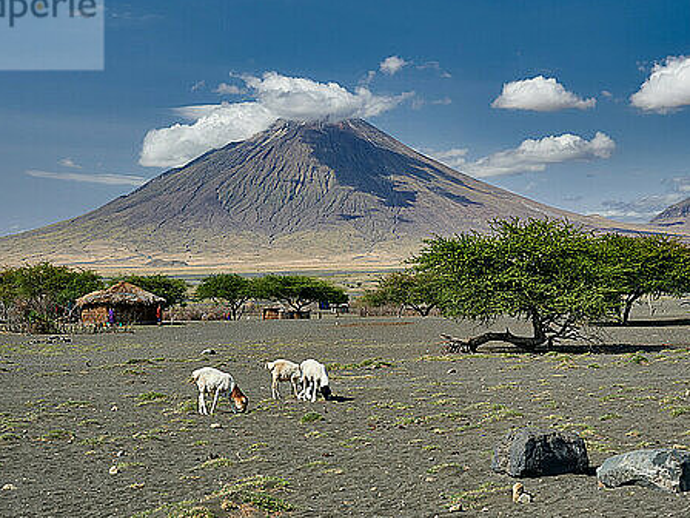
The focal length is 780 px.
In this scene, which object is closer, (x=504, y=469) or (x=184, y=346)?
(x=504, y=469)

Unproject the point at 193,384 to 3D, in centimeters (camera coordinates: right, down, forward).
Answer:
(-434, 359, 2210)

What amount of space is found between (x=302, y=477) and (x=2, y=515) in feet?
13.0

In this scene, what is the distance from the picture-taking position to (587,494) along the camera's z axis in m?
9.41

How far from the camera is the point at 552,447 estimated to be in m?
10.4

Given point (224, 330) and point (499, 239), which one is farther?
point (224, 330)

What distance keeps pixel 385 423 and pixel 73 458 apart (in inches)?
228

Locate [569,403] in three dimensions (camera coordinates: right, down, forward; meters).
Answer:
(4.89, 3.14, 16.99)

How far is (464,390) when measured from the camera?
64.8 ft

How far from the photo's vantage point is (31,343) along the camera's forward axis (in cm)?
4130

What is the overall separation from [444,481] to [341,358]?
2060 centimetres

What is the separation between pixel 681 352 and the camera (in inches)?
1149

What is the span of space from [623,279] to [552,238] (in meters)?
9.77

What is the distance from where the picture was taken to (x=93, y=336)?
47.6 metres

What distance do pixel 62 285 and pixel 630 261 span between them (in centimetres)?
5406

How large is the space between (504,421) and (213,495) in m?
6.79

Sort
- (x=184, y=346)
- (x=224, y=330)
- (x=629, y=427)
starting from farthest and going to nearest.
(x=224, y=330)
(x=184, y=346)
(x=629, y=427)

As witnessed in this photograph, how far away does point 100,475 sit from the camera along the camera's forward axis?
11.4 metres

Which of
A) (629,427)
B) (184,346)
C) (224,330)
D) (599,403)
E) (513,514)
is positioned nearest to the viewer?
(513,514)

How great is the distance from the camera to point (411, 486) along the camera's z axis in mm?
10375

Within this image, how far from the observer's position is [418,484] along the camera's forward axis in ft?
34.2

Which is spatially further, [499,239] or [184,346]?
[184,346]

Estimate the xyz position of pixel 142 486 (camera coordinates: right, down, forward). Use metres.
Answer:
(-2.80, 3.15, 10.68)
